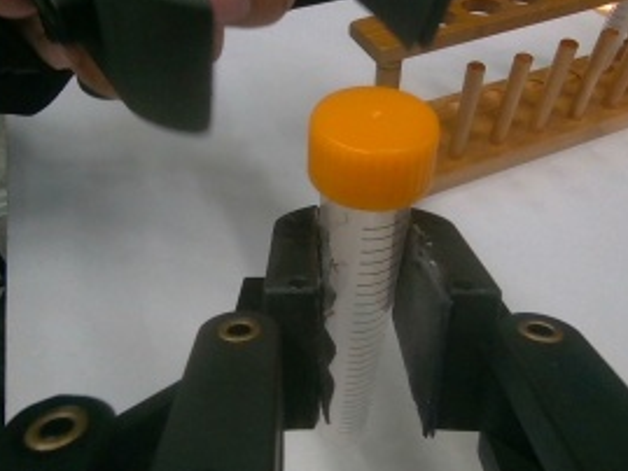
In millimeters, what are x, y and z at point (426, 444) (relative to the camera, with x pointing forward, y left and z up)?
(209, -46, -86)

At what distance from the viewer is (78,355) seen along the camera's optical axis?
0.24m

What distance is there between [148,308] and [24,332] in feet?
0.20

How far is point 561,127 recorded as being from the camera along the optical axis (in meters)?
0.32

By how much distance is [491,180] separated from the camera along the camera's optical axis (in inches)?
12.24

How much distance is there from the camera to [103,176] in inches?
12.77

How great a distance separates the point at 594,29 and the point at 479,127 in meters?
0.21

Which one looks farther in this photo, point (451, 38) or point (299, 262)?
point (451, 38)

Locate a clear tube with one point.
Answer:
[363, 297]

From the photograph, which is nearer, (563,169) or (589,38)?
(563,169)

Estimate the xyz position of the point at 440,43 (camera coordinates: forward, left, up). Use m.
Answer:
(0.266, -0.067, 0.102)

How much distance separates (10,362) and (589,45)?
46.5cm

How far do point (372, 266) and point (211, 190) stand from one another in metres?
0.24

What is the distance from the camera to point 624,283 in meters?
0.26

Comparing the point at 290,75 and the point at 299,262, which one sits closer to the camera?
the point at 299,262

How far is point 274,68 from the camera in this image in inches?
15.88

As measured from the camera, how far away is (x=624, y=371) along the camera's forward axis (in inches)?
8.95

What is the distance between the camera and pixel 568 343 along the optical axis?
0.07 metres
